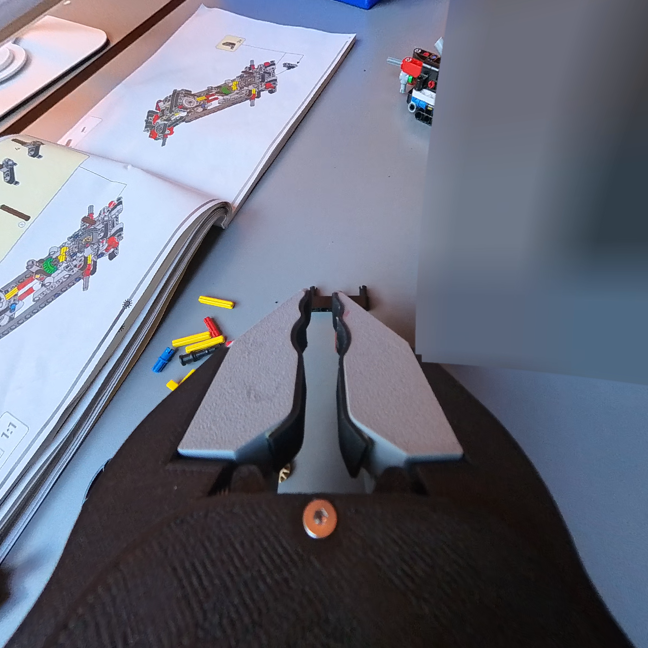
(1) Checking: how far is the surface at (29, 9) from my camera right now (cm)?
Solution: About 23.1 cm.
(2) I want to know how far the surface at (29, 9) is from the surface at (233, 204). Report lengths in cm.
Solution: About 24.6 cm.
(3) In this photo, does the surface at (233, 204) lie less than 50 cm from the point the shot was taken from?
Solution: Yes.
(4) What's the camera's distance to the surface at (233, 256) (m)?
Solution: About 0.201 m.
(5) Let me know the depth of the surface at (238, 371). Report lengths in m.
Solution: About 0.086 m.
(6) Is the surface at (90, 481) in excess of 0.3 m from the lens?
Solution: No.
